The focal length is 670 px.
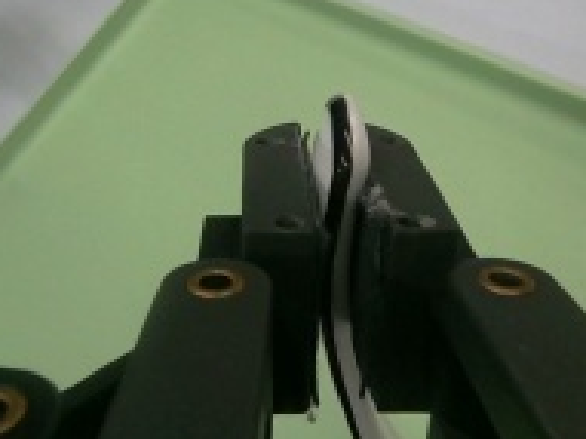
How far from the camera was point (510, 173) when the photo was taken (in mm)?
234

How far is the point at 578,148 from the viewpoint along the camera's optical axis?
227 mm

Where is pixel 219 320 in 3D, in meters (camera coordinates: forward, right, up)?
(0.069, -0.008, -0.010)

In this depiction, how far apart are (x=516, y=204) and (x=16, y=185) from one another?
0.275m

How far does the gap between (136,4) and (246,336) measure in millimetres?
361

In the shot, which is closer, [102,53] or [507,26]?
[507,26]

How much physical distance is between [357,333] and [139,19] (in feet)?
1.114

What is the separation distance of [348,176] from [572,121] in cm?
16.5

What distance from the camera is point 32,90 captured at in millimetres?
416

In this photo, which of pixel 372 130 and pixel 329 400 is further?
pixel 329 400

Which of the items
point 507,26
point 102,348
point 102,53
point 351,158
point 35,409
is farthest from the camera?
point 102,53

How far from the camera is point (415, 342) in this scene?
3.38 inches

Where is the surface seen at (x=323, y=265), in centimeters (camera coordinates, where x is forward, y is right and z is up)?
(9.5, 0.4, -0.7)

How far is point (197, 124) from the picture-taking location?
32.4 cm

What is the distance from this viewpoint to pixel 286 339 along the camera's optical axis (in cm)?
8.5

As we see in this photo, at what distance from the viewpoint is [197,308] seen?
0.234 feet

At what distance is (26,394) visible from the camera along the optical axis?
60 mm

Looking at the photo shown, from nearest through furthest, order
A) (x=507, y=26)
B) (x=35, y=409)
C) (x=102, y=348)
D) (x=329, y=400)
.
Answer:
(x=35, y=409) → (x=329, y=400) → (x=507, y=26) → (x=102, y=348)

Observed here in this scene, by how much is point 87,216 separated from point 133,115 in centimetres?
6.0

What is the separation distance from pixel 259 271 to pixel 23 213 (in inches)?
12.42

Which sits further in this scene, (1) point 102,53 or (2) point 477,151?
(1) point 102,53

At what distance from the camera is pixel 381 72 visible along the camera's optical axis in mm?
282

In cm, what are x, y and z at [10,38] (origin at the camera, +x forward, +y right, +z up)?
(46.0, -19.8, 12.7)
